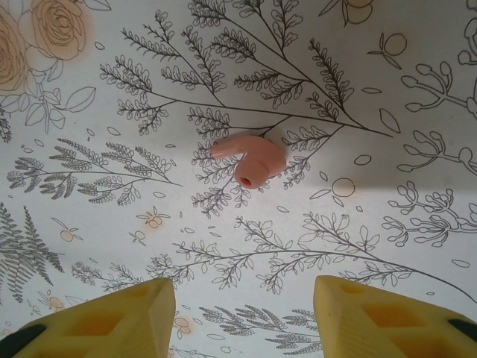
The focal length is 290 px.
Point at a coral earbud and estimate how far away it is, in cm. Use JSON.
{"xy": [264, 162], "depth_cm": 10.9}
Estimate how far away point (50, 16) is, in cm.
12.3
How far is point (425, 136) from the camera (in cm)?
10.5
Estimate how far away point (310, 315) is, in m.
0.15
